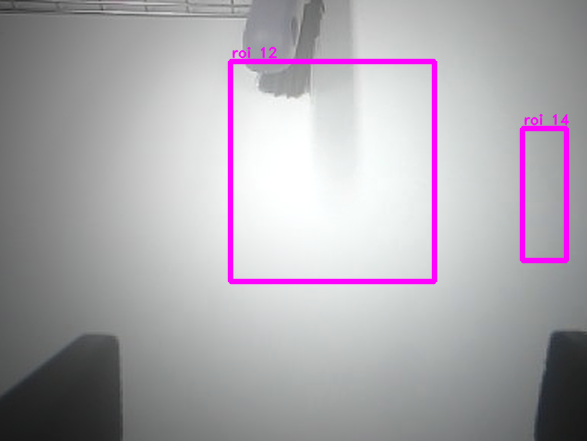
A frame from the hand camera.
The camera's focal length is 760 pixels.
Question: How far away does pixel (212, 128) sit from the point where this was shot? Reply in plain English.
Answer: Approximately 538 millimeters.

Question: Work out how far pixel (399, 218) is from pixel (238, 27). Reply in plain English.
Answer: 246 millimeters

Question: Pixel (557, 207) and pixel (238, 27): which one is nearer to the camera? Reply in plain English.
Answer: Pixel (557, 207) sits closer.

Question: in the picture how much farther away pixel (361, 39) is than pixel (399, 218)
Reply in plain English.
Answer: Around 139 millimeters, I think.

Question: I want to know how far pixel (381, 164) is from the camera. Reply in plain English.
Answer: About 508 millimeters.

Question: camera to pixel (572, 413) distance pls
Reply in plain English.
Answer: Roughly 107 millimeters.

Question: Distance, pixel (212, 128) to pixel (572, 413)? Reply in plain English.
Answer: About 451 millimeters, straight-line.

